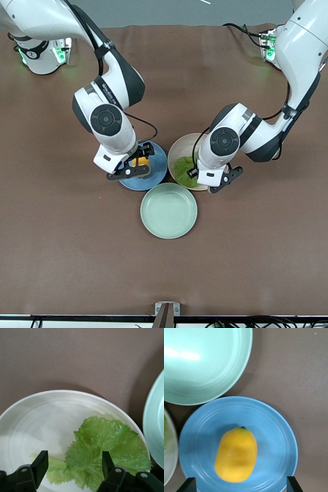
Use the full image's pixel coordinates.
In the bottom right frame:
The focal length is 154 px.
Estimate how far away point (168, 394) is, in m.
0.243
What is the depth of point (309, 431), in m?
0.260
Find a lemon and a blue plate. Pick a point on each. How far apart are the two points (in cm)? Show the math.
Lemon: pixel (237, 455), depth ≈ 21.7 cm
Blue plate: pixel (280, 443), depth ≈ 25.6 cm
Difference in the image plane ≈ 7.0 cm
Depth difference = 25.6 - 21.7 = 3.9 cm
Total distance = sqrt(difference in the image plane^2 + depth difference^2) = sqrt(7.0^2 + 3.9^2) = 8.0 cm
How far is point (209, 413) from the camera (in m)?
0.248
